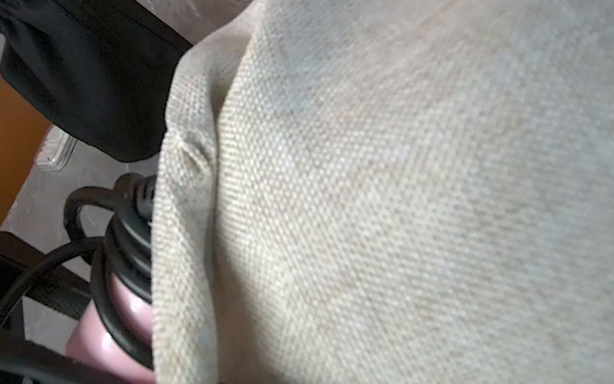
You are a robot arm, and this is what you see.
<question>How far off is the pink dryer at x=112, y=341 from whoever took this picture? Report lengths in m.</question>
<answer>Maybe 0.12 m.</answer>
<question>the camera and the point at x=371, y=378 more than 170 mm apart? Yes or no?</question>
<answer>no</answer>
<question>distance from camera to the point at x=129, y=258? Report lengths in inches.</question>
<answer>About 5 in.</answer>
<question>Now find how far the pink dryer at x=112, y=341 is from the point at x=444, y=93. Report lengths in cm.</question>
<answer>Roughly 10 cm in a straight line.</answer>
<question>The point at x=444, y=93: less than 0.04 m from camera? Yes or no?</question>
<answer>no</answer>
